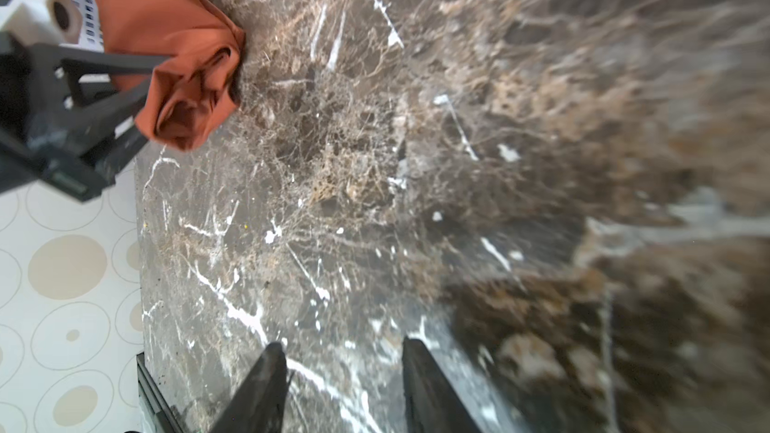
the roll left/right of gripper ... Left
measured depth of the roll ... 21 cm
the roll vert. offset from the gripper's centerline, wrist cam ... Up 8 cm
